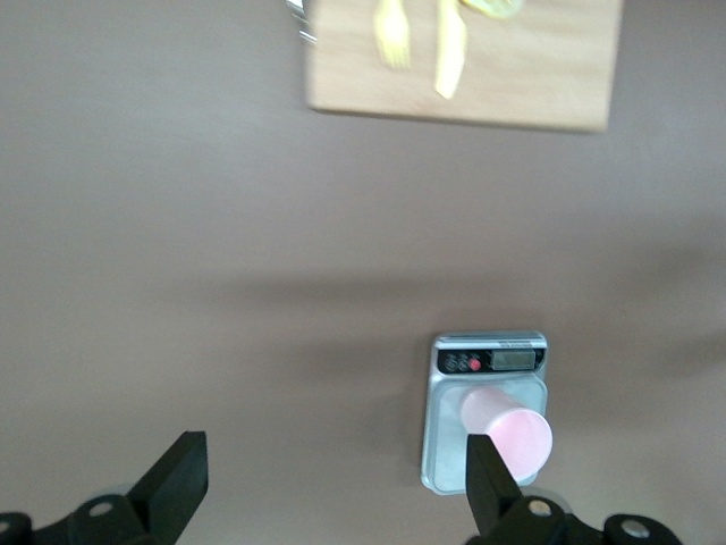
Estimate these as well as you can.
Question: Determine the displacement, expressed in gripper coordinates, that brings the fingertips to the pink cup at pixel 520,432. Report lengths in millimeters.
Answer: It's 163mm right, 115mm down and 264mm forward in the gripper's frame.

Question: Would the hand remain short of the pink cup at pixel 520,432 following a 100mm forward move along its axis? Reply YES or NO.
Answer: YES

